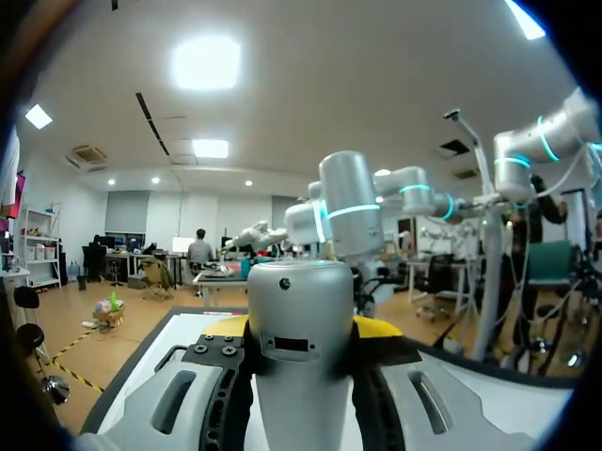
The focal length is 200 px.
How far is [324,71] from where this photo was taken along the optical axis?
57.59 inches

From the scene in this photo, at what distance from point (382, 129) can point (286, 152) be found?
5.432 ft

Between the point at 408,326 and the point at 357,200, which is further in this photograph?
the point at 408,326

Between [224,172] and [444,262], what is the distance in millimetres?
4219

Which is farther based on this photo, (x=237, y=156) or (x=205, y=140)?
(x=237, y=156)

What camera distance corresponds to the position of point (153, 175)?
11.087 feet

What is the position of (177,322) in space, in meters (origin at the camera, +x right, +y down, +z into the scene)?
(-0.398, 0.280, 0.477)

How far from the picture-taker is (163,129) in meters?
2.025

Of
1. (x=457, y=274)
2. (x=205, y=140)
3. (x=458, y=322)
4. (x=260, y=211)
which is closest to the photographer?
(x=458, y=322)

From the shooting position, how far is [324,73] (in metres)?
1.490

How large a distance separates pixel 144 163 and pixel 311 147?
3.391 metres

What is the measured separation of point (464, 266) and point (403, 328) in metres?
1.251

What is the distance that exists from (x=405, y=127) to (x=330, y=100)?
45.76 inches

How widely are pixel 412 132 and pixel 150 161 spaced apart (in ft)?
15.153

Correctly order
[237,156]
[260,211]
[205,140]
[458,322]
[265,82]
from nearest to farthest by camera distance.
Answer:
[265,82], [458,322], [205,140], [237,156], [260,211]

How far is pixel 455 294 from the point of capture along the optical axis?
225.0cm

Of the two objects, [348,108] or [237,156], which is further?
[237,156]

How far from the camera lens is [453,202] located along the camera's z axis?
0.719 meters

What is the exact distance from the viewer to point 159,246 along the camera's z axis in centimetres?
392.6

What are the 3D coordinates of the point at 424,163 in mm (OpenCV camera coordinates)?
(2323, -1344, 3236)

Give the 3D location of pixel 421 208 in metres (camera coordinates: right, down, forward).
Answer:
(0.428, -0.090, 0.645)

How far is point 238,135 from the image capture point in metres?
2.615

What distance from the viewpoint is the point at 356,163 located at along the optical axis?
0.334 metres
